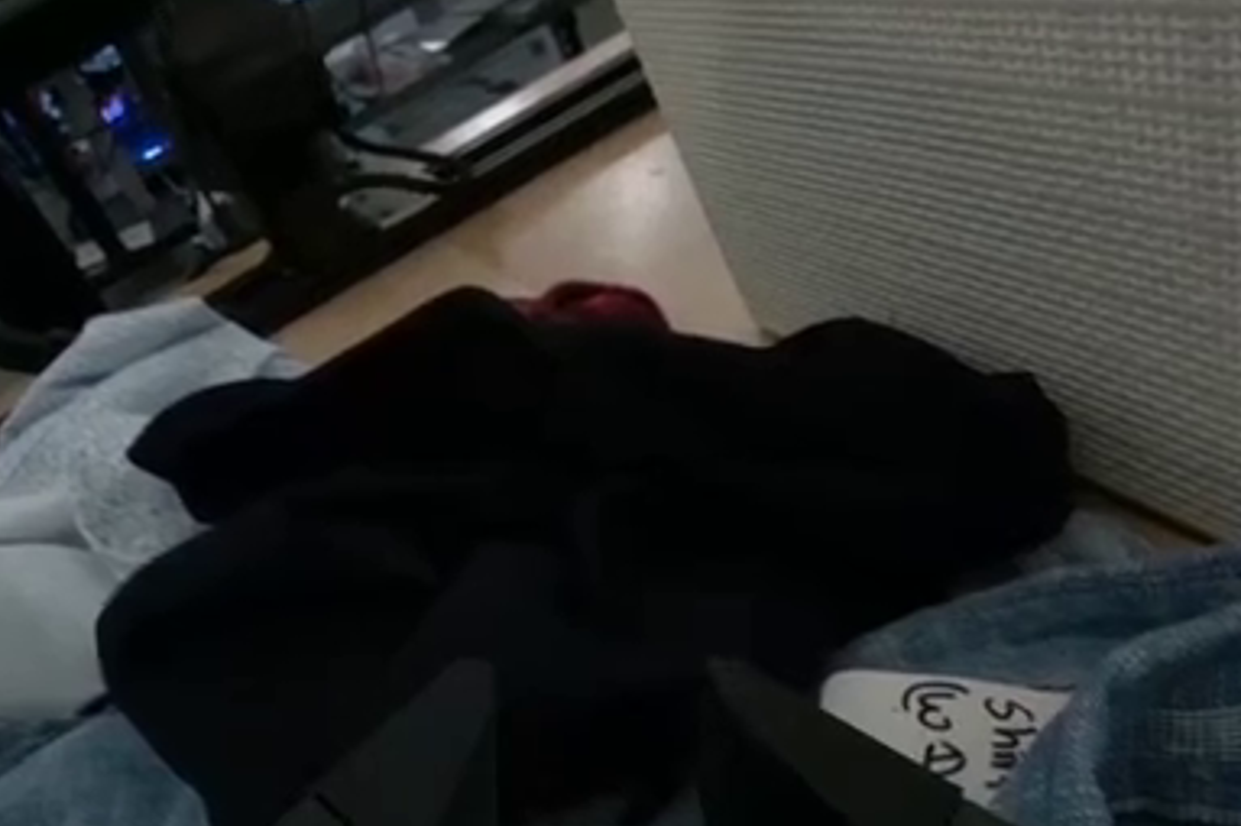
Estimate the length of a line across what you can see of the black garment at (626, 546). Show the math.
Physical size: about 20.2 cm
Edges: (124, 587), (1064, 512)
Size in the image = sqrt((1064 - 124)^2 + (587 - 512)^2) = 943 px
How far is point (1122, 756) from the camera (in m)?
0.138
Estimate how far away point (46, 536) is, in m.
0.274
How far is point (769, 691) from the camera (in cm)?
9.6
